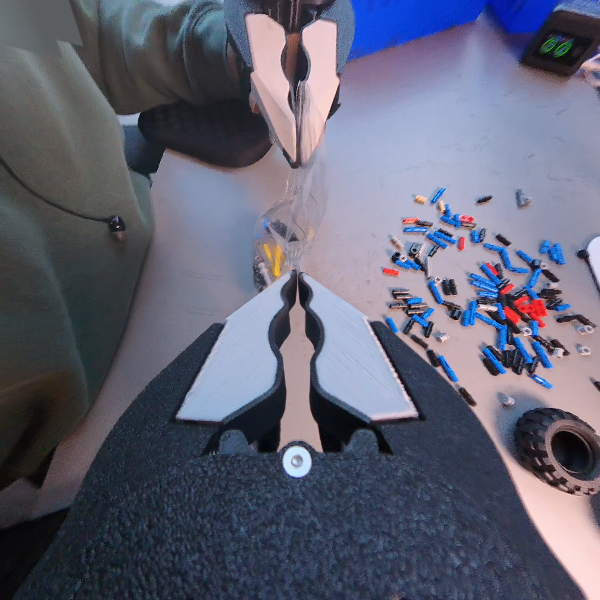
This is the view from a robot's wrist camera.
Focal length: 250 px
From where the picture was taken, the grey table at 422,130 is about 13.0 inches away.
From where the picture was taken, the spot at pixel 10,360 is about 5.9 inches away.
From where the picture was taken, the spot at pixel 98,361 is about 8.1 inches away.
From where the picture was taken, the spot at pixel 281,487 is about 1.9 inches away.
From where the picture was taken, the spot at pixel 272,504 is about 1.8 inches away.
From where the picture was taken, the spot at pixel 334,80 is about 6.9 inches away.
